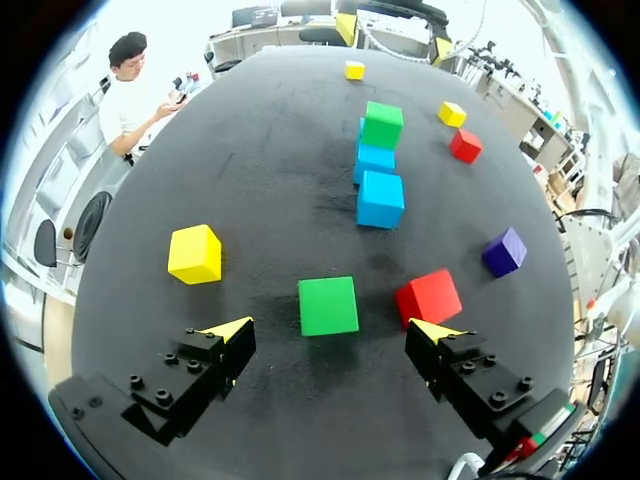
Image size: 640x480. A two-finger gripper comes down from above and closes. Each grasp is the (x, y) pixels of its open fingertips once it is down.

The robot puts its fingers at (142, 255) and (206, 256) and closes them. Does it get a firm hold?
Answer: No

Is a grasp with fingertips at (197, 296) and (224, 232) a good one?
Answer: Yes

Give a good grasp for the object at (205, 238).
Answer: [[168, 274], [241, 248]]

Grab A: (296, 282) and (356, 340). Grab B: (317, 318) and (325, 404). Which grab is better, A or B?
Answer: A

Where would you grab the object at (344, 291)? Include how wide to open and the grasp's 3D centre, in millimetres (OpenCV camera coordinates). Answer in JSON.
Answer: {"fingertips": [[284, 311], [366, 308]], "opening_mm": 52, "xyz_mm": [-2, 42, 128]}

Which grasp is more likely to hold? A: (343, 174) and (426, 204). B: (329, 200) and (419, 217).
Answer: B

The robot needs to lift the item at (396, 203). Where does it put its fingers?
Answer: [[343, 202], [407, 211]]

